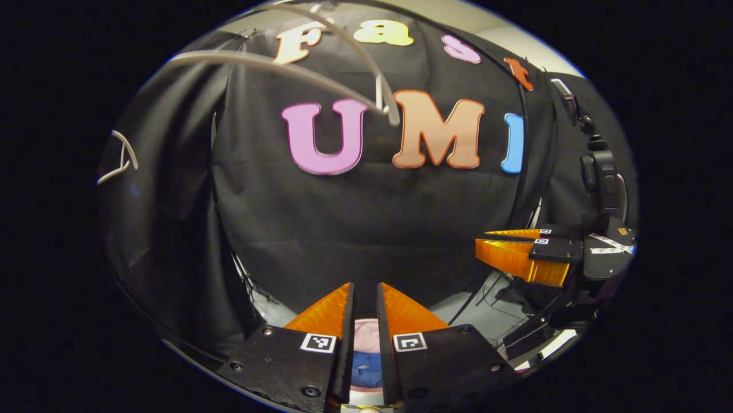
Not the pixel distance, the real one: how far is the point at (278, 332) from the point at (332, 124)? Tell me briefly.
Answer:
Roughly 0.600 meters in a straight line.
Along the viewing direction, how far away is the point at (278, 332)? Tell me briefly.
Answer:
Looks like 0.063 meters.
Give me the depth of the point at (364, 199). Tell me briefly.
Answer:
Looks like 0.609 meters.
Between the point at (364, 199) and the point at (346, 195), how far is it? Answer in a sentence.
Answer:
My estimate is 0.062 meters.
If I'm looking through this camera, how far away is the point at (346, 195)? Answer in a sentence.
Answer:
Its depth is about 0.605 meters.
